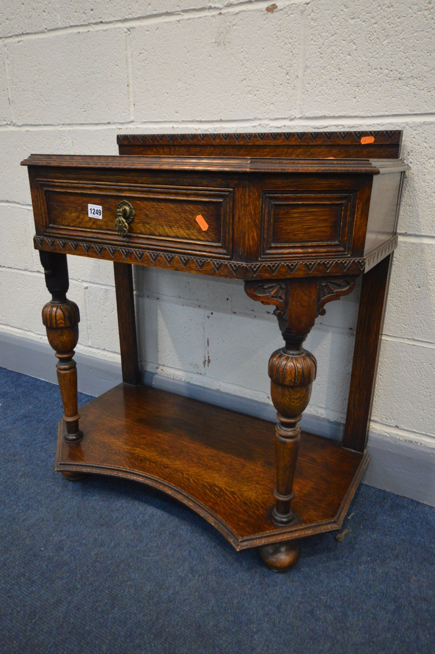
Hey, how wide's the bun foot at [280, 556]? Tell me briefly. Something like 0.08 metres.
Nearer to camera: the bun foot at [280, 556], or the lower shelf? Answer in a sentence. The nearer one is the bun foot.
In this picture, how far from the camera is the turned wooden leg at [291, 384]? Tell me briefly. Around 1.11 metres.
